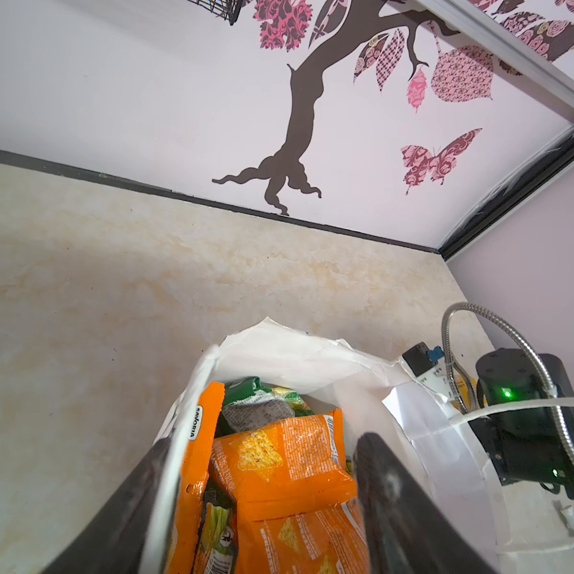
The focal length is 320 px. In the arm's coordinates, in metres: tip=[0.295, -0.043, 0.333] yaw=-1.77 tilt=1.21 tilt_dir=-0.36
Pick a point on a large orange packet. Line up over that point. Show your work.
Large orange packet: pixel (313, 543)
Going straight down, the gripper lands at: (139, 540)
Gap right in the picture ≈ 0.100 m
Gap up in the picture ≈ -0.010 m
Picture right, in the arm's axes = (cos(yaw), sin(yaw)) = (cos(-1.77), sin(-1.77)) = (-0.198, -0.980)
Picture up, in the arm's axes = (-sin(yaw), cos(yaw)) = (0.980, -0.198)
Move = gap right · picture right + gap up · picture up = 0.100 · (-0.198, -0.980) + (-0.010) · (0.980, -0.198) = (-0.030, -0.096) m
Goal = tip + move = (0.295, -0.043) + (-0.030, -0.096) = (0.265, -0.139) m
Length of the move = √((-0.030)² + (-0.096)²) = 0.101 m
Lined up already (within 0.02 m)? 0.101 ≥ 0.02, so no
